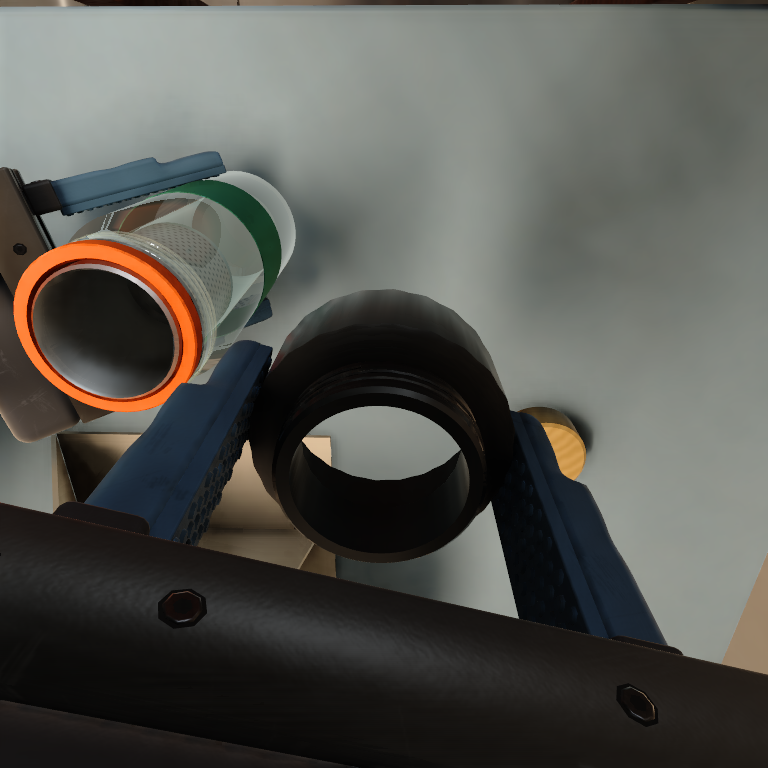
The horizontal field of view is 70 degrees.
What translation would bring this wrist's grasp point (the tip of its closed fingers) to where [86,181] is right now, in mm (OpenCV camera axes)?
(-129, -95, 85)

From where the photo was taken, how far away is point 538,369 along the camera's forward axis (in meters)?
0.355

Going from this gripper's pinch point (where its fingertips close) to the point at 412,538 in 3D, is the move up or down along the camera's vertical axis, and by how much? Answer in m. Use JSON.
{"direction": "down", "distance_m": 0.031}

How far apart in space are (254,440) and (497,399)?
2.33 inches

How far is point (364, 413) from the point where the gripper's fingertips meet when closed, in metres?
0.220

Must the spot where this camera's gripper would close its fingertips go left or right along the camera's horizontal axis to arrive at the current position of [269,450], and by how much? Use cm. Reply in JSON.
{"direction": "left", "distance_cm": 2.8}

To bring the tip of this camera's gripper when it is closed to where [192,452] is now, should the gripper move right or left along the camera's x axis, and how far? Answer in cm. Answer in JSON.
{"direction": "left", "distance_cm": 3.4}

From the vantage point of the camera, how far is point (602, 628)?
0.088m

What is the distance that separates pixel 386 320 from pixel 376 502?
2.48 inches

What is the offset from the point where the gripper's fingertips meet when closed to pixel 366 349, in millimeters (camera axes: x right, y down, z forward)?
(-4, -15, -31)

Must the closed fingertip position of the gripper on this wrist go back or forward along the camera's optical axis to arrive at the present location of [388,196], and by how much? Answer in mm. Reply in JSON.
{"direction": "forward", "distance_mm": 155}

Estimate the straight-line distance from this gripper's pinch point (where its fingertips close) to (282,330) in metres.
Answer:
0.207

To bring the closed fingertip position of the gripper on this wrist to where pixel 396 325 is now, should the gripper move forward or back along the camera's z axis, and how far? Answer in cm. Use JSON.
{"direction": "back", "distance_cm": 3.3}

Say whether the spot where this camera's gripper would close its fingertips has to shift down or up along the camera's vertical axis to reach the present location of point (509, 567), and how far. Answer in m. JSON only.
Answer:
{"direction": "down", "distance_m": 0.034}

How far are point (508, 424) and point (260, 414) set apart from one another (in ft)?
0.194

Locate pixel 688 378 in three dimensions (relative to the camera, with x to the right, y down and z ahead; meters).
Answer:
(0.199, -0.004, 0.356)

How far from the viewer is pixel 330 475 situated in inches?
6.49

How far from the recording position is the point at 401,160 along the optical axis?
29.9cm

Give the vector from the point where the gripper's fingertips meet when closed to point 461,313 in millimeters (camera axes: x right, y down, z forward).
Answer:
(48, -51, 186)

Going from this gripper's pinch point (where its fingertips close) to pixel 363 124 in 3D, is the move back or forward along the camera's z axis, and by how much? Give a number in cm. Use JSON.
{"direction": "forward", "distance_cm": 13.9}
